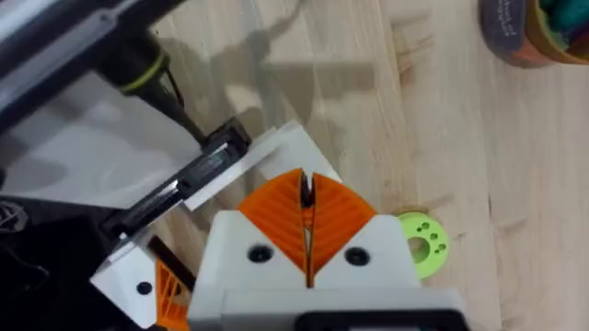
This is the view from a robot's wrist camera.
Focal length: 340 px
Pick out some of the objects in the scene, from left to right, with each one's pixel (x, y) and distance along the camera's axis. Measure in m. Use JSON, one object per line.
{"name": "lime green plastic disc", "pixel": [433, 252], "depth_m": 0.418}
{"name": "cylindrical container", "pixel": [519, 32], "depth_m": 0.315}

